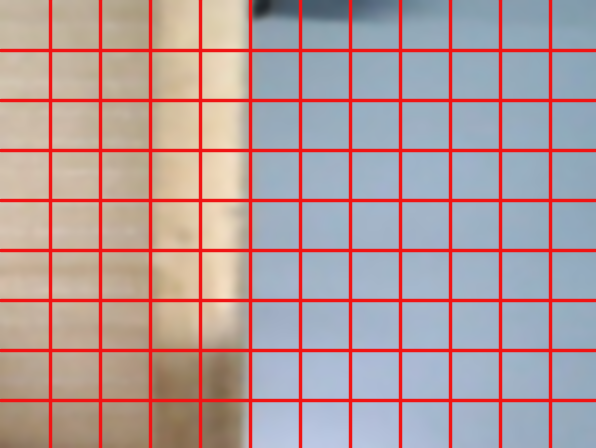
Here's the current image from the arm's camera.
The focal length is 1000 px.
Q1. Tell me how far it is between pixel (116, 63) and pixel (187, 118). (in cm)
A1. 19.5 centimeters

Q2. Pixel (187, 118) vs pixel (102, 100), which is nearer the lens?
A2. pixel (187, 118)

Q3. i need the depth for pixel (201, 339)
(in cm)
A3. 7.6 centimeters

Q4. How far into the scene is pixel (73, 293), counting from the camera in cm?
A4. 26.1 centimeters

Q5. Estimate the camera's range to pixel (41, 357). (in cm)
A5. 25.8 centimeters

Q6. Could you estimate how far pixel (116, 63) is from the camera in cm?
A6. 26.9 centimeters

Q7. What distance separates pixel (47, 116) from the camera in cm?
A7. 26.6 centimeters

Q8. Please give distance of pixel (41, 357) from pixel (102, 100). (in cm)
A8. 7.1 centimeters

